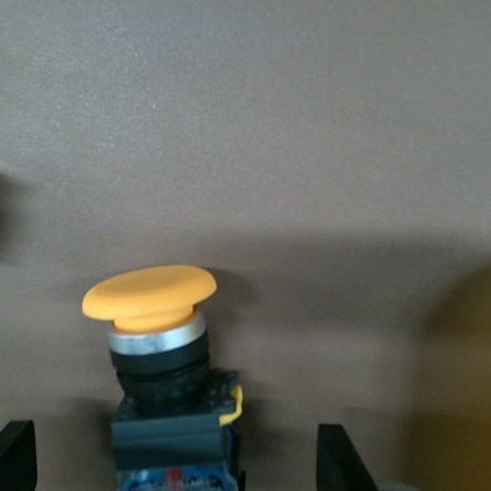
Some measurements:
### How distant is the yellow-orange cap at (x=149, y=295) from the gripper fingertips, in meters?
Around 0.058 m

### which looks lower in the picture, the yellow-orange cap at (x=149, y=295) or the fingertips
The fingertips

